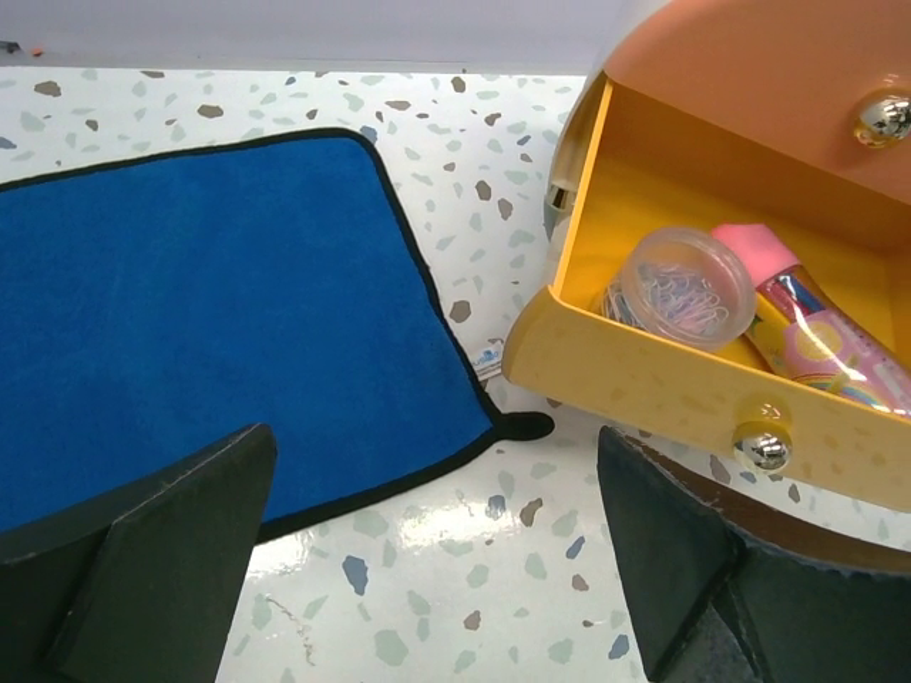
Prompt: What's the left-right separation from the fingertips to the small brass knob near x=884, y=120 in cm? Reply in plain English.
Response: 17.3 cm to the right to line up with the small brass knob near x=884, y=120.

Prompt: Looking down the gripper's axis, how far ahead of the tips is the small brass knob near x=884, y=120 in cm? Tell me briefly.
Response: 12.7 cm ahead.

Prompt: Tell me the sideways offset of the yellow drawer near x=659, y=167 relative to the end effector. Report lengths in cm. Tell me briefly.
Response: About 12.3 cm to the right, I think.

Prompt: What's the lateral misalignment of the blue cloth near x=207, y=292 relative to the jaws in cm? Tell me briefly.
Response: Maybe 15.9 cm to the left.

Prompt: How far in the gripper's pointing direction does the yellow drawer lie beyond the fingertips in cm? Tell me briefly.
Response: The yellow drawer is 21.0 cm ahead.

Prompt: Determine the axial distance between the fingertips and the blue cloth. Report lengths in cm. Tell me briefly.
Response: The blue cloth is 18.7 cm ahead.

